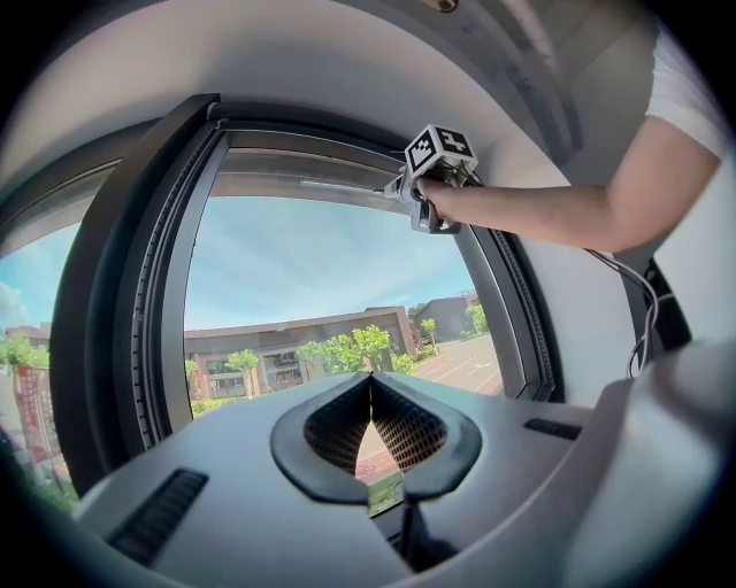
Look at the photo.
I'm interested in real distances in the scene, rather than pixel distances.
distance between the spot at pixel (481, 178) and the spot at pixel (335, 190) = 57 cm.
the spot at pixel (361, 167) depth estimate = 45 cm.
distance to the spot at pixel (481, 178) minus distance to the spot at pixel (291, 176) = 16 cm.
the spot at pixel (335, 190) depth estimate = 46 cm.
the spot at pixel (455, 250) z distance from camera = 61 cm.
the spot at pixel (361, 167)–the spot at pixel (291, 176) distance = 20 cm.
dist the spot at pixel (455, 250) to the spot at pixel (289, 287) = 58 cm.
